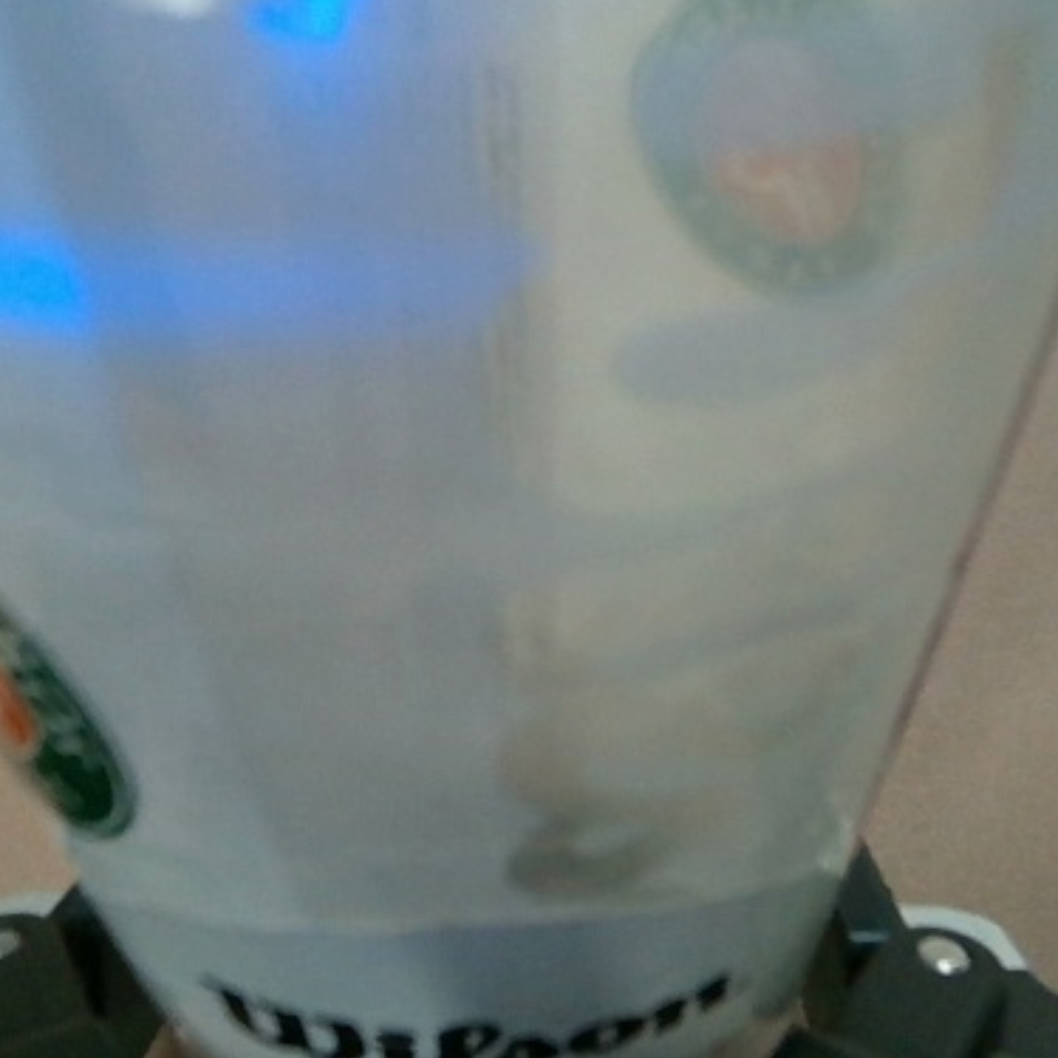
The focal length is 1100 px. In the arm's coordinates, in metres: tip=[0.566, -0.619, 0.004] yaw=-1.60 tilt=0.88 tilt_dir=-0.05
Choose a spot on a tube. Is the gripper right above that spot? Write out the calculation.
Tube: pixel (507, 1033)
Where the gripper would land: (503, 865)
Error right in the picture ≈ 0.003 m
Error up in the picture ≈ -0.043 m
Picture right, in the arm's axes = (cos(yaw), sin(yaw)) = (cos(-1.60), sin(-1.60)) = (-0.029, -1.000)
Picture up, in the arm's axes = (-sin(yaw), cos(yaw)) = (1.000, -0.029)
Move = error right · picture right + error up · picture up = 0.003 · (-0.029, -1.000) + (-0.043) · (1.000, -0.029) = (-0.043, -0.002) m
Goal = tip + move = (0.566, -0.619) + (-0.043, -0.002) = (0.523, -0.621) m
Length of the move = √((-0.043)² + (-0.002)²) = 0.043 m
Lined up (within 0.02 m)? 0.043 ≥ 0.02, so no
